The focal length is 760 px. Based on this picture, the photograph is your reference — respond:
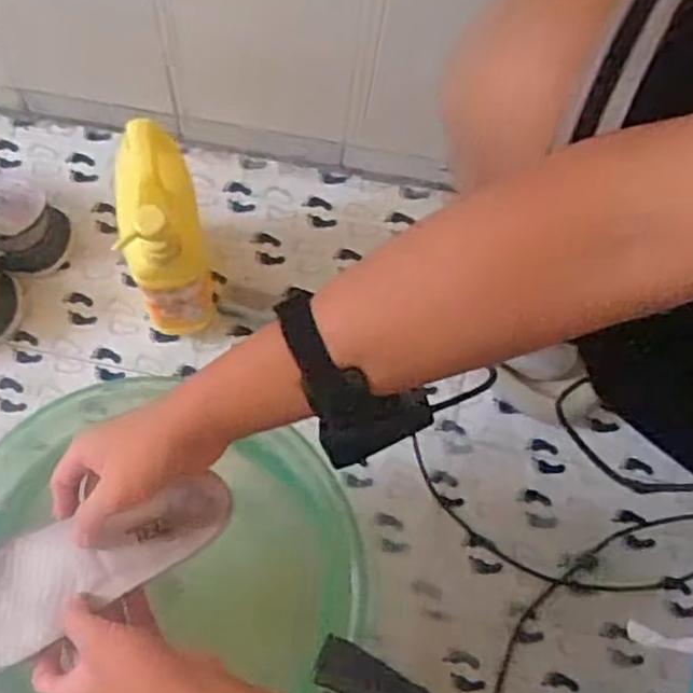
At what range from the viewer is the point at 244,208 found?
0.934 meters

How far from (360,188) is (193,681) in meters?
0.673

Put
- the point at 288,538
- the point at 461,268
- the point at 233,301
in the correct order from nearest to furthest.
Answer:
the point at 461,268, the point at 288,538, the point at 233,301

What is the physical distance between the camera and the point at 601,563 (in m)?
0.809

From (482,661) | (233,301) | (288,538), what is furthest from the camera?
(233,301)

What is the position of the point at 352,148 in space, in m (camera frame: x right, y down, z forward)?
(0.002, -0.230, 0.934)

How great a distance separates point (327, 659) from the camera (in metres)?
0.415

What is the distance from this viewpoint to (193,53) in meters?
0.820

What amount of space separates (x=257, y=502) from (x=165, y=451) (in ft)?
0.719

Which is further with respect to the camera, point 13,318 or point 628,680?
point 13,318

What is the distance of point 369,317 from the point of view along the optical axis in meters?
0.395

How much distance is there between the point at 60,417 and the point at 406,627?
0.419 m

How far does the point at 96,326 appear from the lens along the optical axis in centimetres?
85.7

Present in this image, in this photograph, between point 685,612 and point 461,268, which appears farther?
point 685,612

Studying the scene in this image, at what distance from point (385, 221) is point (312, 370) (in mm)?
556

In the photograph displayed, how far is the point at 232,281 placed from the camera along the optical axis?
2.914 ft

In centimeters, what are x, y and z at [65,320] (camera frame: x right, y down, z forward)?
(-33.2, -3.0, 86.1)

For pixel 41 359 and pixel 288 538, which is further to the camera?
pixel 41 359

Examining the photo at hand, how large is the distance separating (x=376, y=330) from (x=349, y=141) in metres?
0.578

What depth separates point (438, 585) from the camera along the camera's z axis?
79.3 centimetres

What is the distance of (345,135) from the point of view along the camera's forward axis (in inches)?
36.16

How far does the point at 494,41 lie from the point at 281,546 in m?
0.417

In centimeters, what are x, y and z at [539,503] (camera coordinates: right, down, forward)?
(20.3, 17.2, 83.4)
